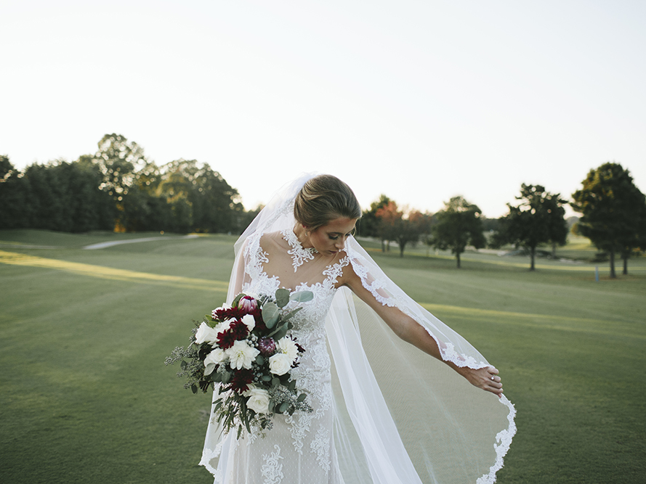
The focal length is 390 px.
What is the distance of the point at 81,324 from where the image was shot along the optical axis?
26.1 ft

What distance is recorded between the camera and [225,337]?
1.93 metres

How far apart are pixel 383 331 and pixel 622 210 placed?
30.3 m

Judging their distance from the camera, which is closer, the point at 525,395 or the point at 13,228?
the point at 525,395

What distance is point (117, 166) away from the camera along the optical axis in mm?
55161

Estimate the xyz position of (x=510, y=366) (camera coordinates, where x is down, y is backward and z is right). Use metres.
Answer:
(2.09, -6.48, 3.13)

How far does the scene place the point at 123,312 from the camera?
9177mm

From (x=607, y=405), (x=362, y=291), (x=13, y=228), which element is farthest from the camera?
(x=13, y=228)

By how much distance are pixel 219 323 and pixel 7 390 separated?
455 cm

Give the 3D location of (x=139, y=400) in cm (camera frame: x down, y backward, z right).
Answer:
(193, -481, -224)

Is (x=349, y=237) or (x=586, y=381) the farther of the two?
(x=586, y=381)

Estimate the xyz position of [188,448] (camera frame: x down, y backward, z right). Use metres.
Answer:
(2.03, -3.86, -1.32)

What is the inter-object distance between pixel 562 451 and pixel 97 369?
5969 mm

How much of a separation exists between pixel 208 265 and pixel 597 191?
87.4 ft

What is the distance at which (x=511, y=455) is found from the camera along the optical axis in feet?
12.4

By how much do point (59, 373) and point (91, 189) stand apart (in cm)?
4771

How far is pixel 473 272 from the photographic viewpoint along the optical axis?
101ft

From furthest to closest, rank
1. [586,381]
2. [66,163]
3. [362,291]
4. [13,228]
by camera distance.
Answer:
[66,163] → [13,228] → [586,381] → [362,291]

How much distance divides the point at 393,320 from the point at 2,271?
15454mm

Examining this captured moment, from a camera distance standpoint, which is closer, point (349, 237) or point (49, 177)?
point (349, 237)

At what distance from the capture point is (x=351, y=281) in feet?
9.03

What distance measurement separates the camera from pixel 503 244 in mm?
35922

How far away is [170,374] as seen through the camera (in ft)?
18.8
